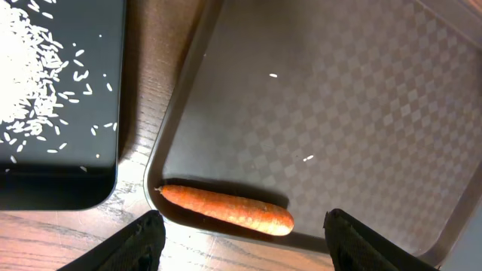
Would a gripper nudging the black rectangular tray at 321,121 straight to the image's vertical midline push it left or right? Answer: Left
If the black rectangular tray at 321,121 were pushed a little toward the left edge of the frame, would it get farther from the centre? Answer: No
